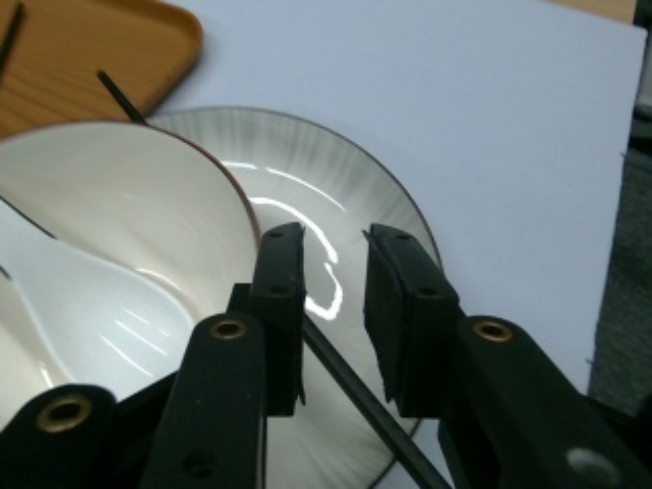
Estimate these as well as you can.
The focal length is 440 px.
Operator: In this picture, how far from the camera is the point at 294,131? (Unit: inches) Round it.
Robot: 8 in
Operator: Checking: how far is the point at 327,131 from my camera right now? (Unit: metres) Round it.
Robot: 0.20 m
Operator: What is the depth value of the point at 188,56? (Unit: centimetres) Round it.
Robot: 26 cm
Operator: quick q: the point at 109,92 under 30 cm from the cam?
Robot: Yes
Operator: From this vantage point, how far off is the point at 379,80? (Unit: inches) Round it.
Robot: 10 in
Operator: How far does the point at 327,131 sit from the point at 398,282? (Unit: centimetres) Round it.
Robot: 13 cm
